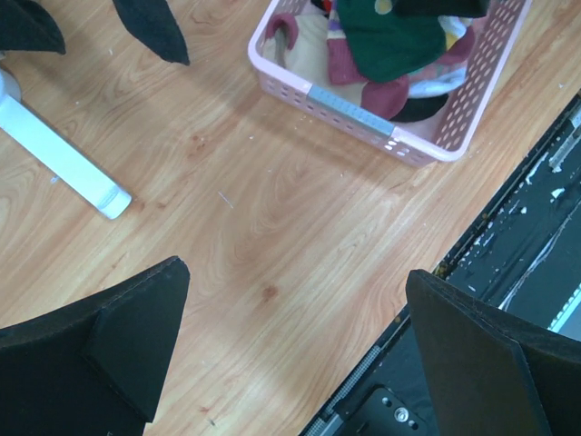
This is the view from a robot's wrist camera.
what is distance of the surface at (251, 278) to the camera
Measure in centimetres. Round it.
Somewhere near 40 cm.
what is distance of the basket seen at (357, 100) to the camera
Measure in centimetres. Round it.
Somewhere near 38 cm.
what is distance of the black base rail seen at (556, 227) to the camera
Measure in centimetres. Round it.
Somewhere near 42 cm.
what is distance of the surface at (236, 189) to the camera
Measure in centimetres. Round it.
Somewhere near 41 cm.
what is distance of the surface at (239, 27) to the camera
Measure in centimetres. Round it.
Somewhere near 43 cm.
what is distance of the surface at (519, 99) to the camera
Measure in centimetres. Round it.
Somewhere near 44 cm.
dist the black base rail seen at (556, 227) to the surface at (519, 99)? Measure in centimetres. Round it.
15 cm or so.
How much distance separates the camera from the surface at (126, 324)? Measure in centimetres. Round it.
10 cm from the camera.
